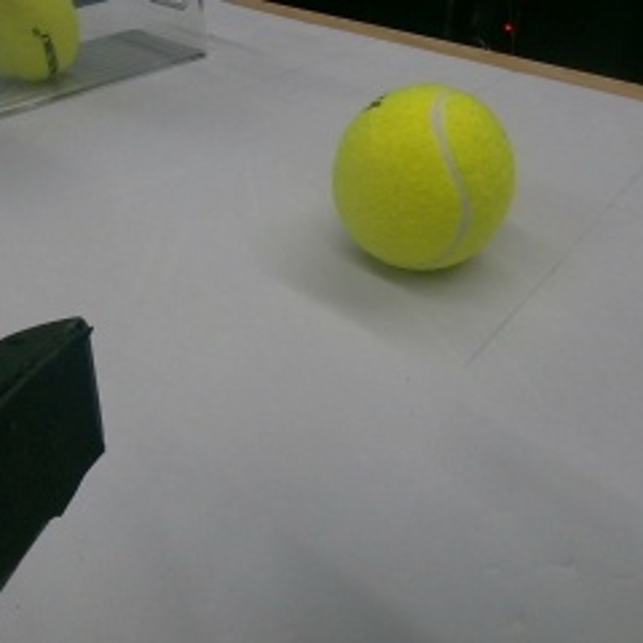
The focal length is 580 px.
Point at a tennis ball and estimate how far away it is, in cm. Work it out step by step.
Pixel: (424, 178)
Opposite edges: (423, 87), (423, 269)
Size in the image = 269 - 87 = 182 px
Real size ~ 6.1 cm
Depth = focal length * real size / size in the image = 580 * 6.1 / 182 = 19.4 cm
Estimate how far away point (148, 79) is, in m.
0.39
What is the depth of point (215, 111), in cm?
34.9
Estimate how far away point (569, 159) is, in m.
0.30
